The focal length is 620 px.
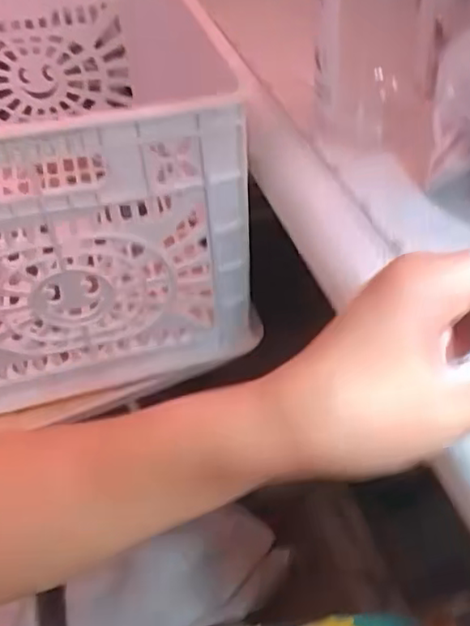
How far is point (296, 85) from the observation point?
2.608 feet

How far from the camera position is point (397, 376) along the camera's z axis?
0.672 ft

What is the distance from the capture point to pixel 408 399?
20.2 cm

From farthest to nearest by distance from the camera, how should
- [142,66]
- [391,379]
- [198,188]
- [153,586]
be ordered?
[142,66] → [153,586] → [198,188] → [391,379]

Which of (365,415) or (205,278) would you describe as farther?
(205,278)

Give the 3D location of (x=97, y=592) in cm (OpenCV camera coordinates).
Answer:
(-17.0, 35.2, 78.9)

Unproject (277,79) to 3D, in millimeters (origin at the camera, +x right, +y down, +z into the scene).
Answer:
(57, -299, 809)

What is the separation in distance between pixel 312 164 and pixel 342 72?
0.071 metres

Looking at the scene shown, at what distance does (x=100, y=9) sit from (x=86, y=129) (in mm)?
470

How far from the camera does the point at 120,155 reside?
46.6cm

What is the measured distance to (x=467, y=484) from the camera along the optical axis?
0.283 meters

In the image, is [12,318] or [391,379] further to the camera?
[12,318]

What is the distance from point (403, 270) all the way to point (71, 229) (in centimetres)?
34.8

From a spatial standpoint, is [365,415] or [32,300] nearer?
[365,415]

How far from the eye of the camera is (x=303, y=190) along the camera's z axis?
0.506 meters

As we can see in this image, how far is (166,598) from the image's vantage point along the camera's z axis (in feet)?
2.593

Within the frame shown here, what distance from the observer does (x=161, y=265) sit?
538mm

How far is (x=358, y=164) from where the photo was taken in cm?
46.8

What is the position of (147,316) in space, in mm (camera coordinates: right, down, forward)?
(-81, 4, 599)

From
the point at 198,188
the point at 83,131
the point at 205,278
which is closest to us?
the point at 83,131

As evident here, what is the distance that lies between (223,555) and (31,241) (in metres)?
0.507

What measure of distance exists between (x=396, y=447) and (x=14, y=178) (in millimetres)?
352

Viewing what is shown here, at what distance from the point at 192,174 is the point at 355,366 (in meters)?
0.321
